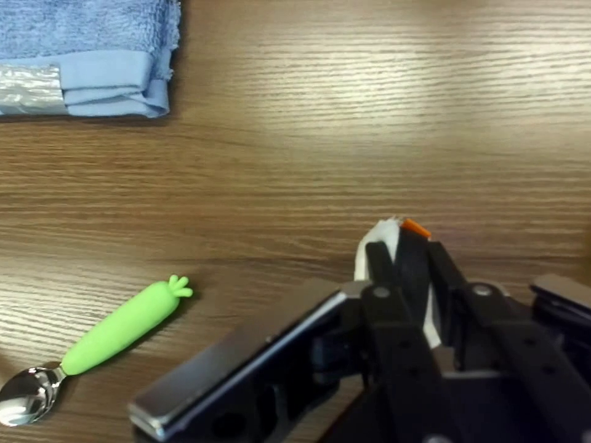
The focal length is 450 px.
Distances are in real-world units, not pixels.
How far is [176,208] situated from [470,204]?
16.8 cm

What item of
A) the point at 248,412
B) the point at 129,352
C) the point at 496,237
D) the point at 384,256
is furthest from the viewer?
the point at 129,352

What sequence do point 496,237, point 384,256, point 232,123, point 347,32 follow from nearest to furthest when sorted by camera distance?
1. point 384,256
2. point 496,237
3. point 347,32
4. point 232,123

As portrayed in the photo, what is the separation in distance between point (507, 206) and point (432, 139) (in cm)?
5.1

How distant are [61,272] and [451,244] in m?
0.24

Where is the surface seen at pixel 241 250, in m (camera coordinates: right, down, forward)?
(-0.031, 0.016, 0.263)

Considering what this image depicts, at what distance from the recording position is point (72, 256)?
29.8 centimetres

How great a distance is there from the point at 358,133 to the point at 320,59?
4.6cm

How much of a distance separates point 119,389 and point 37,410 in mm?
49

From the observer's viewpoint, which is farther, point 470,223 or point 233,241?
point 233,241

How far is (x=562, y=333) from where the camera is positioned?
0.356 ft

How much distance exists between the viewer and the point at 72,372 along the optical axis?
11.17 inches

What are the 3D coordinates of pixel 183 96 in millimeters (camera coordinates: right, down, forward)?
(-65, -73, 272)

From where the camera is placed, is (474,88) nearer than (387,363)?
No

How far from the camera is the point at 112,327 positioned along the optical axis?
272 mm

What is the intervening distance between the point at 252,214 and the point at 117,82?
0.339 ft

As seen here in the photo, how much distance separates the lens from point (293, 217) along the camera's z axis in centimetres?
25.3

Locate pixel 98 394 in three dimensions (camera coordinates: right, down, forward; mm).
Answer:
(-123, 109, 294)

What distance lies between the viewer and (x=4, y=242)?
1.030 feet

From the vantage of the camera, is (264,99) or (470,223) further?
(264,99)

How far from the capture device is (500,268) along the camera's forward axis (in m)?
0.22

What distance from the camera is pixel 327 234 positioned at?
24.7cm

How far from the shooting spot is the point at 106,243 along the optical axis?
290 mm
